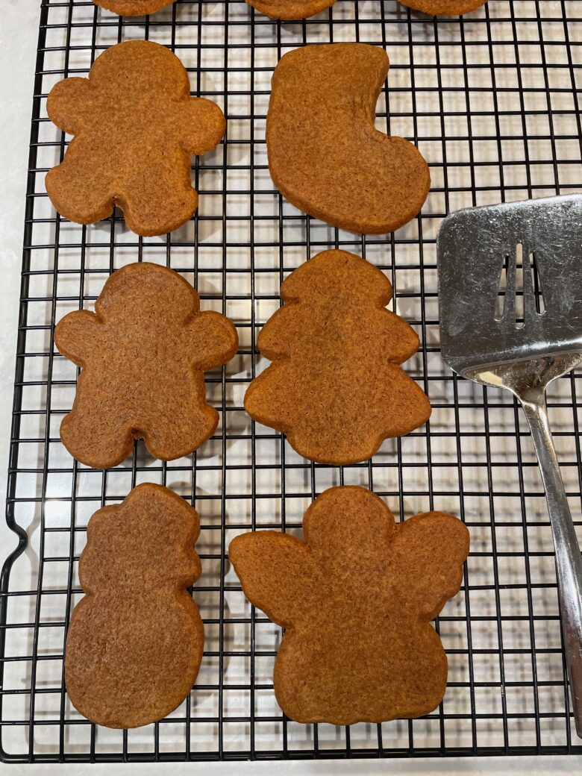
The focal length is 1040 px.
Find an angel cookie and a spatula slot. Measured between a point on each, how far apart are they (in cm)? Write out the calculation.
Angel cookie: at (356, 607), depth ≈ 39.2 cm
Spatula slot: at (519, 288), depth ≈ 42.1 cm
Offset across the image ≈ 14.1 cm
Depth offset = 42.1 - 39.2 = 2.9 cm
Distance = sqrt(offset across the image^2 + depth offset^2) = sqrt(14.1^2 + 2.9^2) = 14.4 cm
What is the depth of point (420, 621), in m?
0.392
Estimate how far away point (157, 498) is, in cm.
40.0
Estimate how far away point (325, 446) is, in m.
0.404
